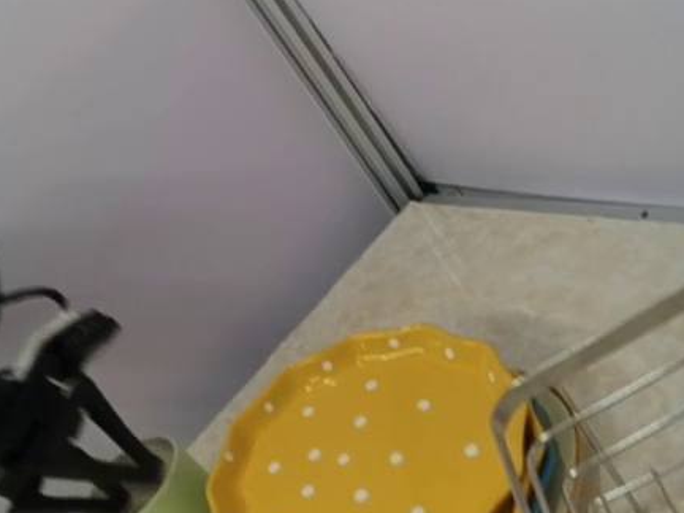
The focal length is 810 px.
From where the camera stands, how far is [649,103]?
0.547 m

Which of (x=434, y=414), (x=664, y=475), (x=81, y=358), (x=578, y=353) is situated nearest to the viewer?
(x=578, y=353)

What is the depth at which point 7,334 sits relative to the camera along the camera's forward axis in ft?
2.134

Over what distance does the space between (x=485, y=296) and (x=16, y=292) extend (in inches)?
15.25

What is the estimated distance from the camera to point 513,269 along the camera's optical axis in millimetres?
637

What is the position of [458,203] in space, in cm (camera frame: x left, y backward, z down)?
(-11.7, -80.9, -5.3)

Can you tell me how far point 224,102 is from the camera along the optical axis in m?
0.747

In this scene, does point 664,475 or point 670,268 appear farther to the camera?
point 670,268

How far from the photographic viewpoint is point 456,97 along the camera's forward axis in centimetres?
70.4

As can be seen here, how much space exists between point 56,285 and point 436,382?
1.167 feet

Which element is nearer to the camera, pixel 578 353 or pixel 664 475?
pixel 578 353

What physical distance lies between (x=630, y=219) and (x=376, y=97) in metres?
0.290

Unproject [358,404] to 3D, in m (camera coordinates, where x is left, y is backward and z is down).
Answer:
(-0.011, -0.506, 0.094)

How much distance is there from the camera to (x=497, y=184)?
30.16 inches

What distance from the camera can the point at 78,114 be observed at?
2.190 ft

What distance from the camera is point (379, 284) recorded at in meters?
0.738

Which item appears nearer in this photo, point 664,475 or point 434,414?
point 664,475

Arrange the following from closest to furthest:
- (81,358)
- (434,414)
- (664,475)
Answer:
1. (664,475)
2. (434,414)
3. (81,358)

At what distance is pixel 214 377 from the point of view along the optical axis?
2.532ft

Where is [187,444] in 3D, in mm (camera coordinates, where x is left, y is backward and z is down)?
(149, -763, 181)

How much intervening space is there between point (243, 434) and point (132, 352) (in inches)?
9.66

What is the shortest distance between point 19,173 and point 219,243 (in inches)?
7.89

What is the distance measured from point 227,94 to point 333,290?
0.695 ft
